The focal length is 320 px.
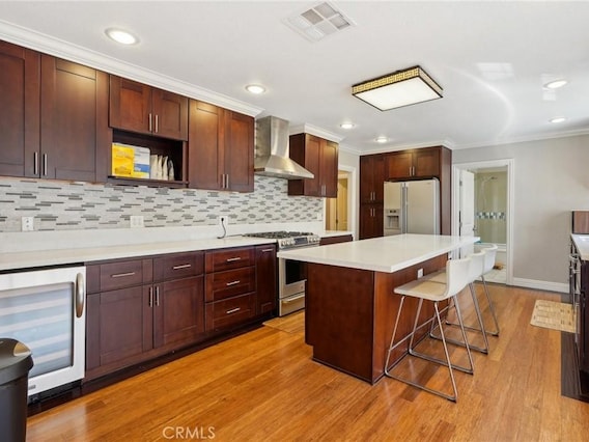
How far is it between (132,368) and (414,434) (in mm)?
1990

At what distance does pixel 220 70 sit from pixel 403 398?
278 cm

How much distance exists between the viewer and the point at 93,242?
8.78ft

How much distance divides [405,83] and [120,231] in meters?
2.75

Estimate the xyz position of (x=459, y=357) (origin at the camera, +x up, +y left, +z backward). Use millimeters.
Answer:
(-1109, -1349, -2549)

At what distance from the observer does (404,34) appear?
6.73 ft

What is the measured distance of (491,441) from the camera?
1.61 m

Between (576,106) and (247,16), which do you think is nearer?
(247,16)

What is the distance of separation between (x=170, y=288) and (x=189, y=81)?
1811 millimetres

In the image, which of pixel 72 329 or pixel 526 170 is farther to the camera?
pixel 526 170

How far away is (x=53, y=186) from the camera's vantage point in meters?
2.51

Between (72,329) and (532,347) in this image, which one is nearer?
(72,329)

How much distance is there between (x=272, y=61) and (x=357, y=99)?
1118 mm

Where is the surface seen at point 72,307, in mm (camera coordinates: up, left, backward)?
(-552, 1415, -2100)

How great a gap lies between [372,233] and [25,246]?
4851 millimetres

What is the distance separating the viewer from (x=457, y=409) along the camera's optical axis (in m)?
1.88

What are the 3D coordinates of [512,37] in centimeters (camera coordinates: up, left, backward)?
(120, -143, -204)

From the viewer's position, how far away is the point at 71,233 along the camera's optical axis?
2.55 metres

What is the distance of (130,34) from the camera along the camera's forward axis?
2.14 metres

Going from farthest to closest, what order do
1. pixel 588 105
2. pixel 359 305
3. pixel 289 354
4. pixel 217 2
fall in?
pixel 588 105 > pixel 289 354 > pixel 359 305 > pixel 217 2

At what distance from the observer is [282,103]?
348 centimetres

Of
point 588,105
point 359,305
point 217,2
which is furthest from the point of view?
point 588,105

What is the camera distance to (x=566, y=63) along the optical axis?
2368mm
